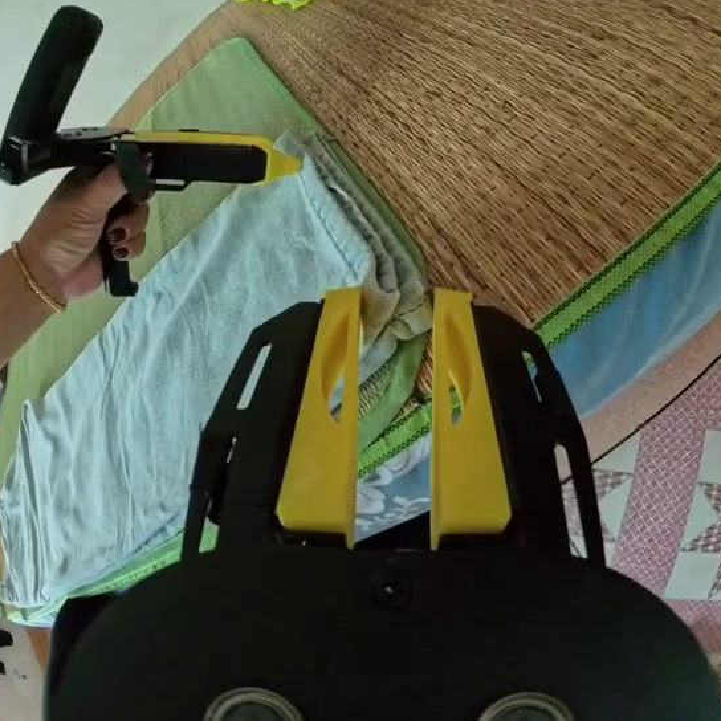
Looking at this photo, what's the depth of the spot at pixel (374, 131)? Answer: 11.7 in
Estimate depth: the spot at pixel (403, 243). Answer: 10.0 in
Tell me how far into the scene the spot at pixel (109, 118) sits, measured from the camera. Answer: 33.4 in
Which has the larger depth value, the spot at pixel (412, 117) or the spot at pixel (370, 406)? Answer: the spot at pixel (412, 117)
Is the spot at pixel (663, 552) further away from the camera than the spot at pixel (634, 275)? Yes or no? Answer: yes
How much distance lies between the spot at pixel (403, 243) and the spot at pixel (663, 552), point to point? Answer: 33.7 in
